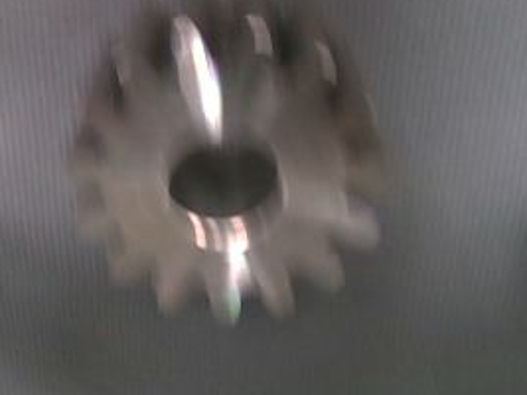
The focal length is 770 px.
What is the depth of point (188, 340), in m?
0.14
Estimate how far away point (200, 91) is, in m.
0.09
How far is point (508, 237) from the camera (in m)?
0.13
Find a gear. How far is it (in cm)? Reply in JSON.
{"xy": [227, 160], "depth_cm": 10.1}
